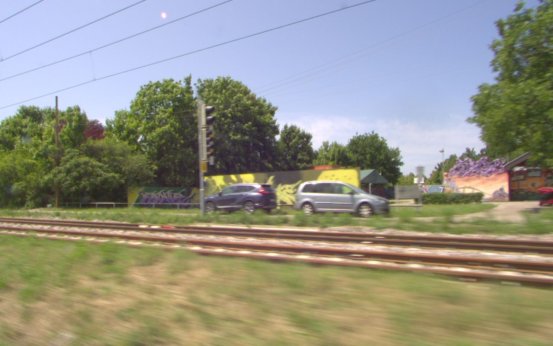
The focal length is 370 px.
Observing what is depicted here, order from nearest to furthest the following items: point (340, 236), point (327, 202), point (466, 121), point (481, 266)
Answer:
1. point (481, 266)
2. point (340, 236)
3. point (327, 202)
4. point (466, 121)

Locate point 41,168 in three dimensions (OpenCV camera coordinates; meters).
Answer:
(-24.32, -0.47, 36.32)

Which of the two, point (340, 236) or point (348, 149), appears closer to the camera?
point (340, 236)

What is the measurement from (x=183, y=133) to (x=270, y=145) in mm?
10964

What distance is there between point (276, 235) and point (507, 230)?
230 inches

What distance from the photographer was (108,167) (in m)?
35.3

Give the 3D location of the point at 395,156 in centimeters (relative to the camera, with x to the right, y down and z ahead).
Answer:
(2323, -312, 7388)

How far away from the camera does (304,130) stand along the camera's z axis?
53496 millimetres

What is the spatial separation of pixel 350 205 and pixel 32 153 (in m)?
37.2

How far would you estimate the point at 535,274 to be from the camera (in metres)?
5.36

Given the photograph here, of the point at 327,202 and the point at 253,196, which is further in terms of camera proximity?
the point at 253,196

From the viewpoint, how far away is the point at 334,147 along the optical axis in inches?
2804

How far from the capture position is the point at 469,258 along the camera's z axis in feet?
20.9

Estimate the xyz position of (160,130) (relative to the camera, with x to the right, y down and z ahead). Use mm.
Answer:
(-11711, -4176, 36461)

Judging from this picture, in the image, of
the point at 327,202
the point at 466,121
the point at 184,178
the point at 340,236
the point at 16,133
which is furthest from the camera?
the point at 16,133

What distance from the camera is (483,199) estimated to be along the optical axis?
3419 cm

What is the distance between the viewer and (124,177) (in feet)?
109

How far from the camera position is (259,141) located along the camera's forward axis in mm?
44370

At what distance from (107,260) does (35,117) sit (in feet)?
179

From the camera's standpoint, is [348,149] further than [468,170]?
Yes

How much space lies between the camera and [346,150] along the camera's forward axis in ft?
234

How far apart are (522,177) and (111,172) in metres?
41.3

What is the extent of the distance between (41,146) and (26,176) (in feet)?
17.9
